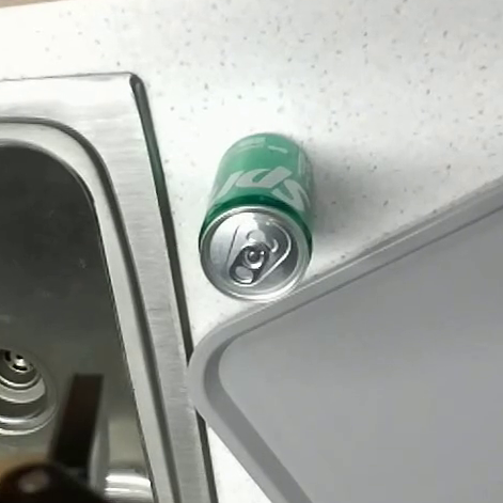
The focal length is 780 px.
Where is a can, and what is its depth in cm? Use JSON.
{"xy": [255, 226], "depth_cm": 37.8}
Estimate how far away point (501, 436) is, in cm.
54.0
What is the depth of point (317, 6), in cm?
41.7
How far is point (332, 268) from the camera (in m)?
0.486
